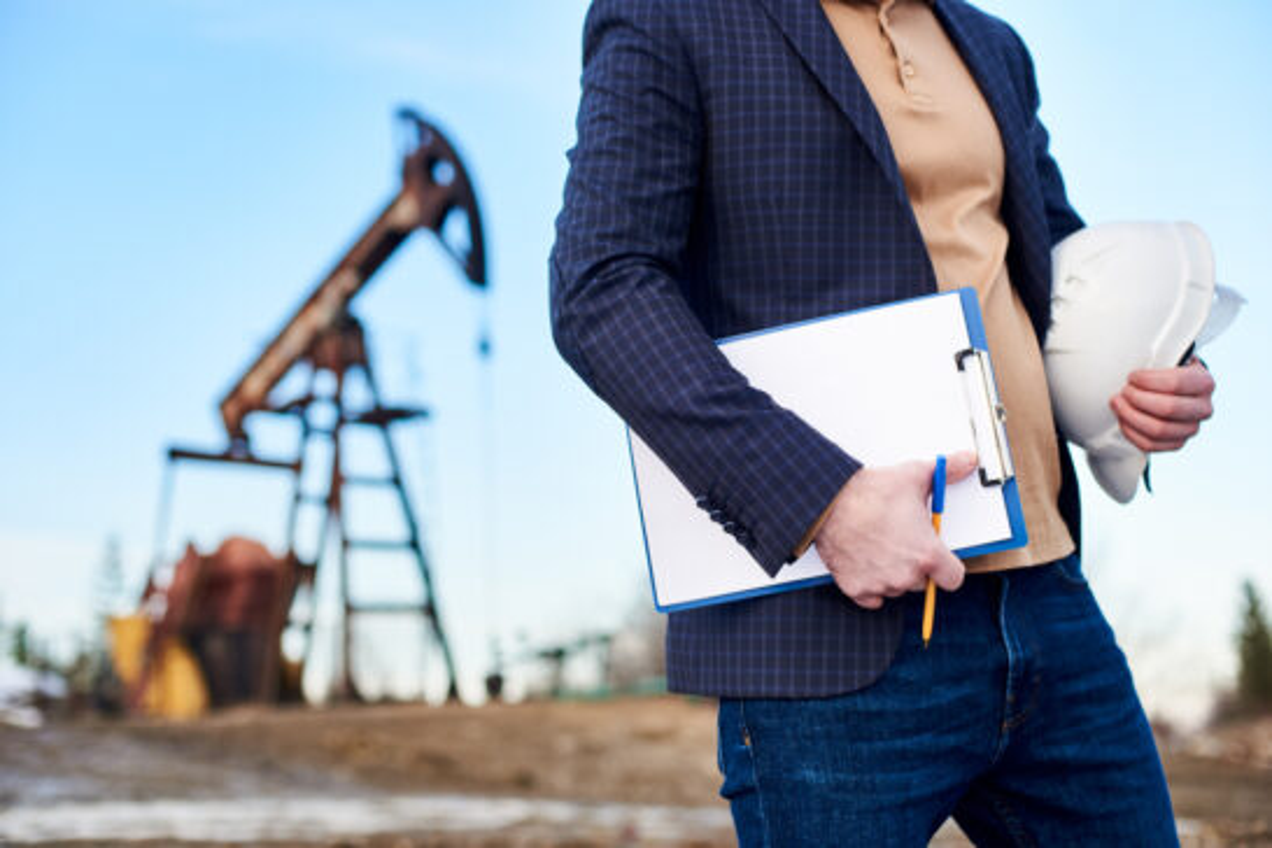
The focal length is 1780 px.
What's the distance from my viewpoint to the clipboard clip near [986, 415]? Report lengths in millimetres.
1430 millimetres
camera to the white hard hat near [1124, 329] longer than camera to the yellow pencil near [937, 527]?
yes
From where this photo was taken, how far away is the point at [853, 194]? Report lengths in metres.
1.553 metres
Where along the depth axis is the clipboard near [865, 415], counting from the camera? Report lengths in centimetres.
146.1 centimetres
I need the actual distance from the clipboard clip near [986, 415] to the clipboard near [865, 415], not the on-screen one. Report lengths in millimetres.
98 millimetres
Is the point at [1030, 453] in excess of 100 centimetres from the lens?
yes
